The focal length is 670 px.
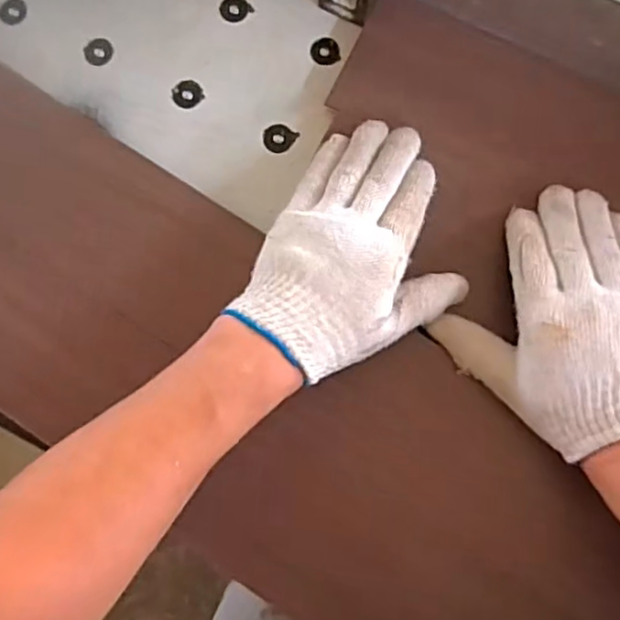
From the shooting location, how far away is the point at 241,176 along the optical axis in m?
0.482

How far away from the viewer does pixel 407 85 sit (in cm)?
48.5

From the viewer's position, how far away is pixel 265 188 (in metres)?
0.480

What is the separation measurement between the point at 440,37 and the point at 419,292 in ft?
0.655

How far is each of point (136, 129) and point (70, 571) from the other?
0.993 feet

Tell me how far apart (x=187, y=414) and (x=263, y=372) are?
49 millimetres

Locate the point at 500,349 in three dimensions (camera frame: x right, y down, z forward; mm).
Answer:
(123, 24, 442)

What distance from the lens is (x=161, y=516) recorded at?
0.383 m

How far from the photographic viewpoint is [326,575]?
0.451 metres

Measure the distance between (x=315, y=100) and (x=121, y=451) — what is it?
0.938 feet

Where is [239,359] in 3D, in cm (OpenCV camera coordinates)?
(-4.1, 2.7, 38.6)

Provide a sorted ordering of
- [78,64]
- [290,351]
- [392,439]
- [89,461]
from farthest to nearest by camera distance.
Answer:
[78,64] → [392,439] → [290,351] → [89,461]

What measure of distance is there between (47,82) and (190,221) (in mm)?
158

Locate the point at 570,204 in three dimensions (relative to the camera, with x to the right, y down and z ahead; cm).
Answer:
(17.5, -7.3, 45.4)

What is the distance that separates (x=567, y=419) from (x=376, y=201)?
0.176 m

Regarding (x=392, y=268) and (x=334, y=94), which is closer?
(x=392, y=268)

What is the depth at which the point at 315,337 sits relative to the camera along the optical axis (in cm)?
40.0

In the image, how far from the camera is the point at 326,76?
490mm

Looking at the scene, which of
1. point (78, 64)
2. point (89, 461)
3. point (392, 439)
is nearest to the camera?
point (89, 461)

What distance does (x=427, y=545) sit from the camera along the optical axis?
443mm

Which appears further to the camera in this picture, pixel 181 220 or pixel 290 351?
pixel 181 220

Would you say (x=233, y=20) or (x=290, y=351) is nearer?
(x=290, y=351)

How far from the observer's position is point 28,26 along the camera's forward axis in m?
0.502
